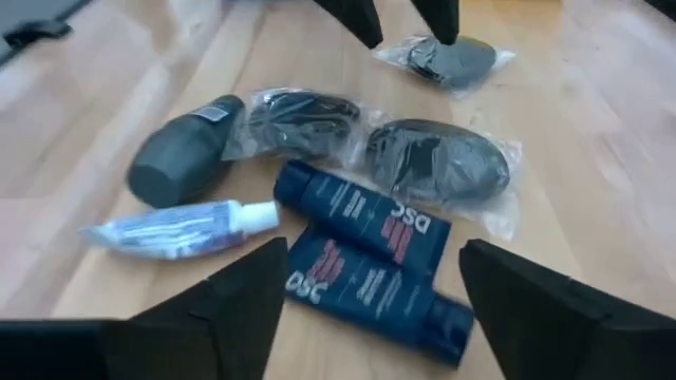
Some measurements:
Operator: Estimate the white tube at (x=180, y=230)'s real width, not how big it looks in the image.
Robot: 2.9 cm
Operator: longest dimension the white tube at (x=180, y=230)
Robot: 9.6 cm
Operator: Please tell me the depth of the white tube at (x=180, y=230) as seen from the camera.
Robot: 18.6 cm
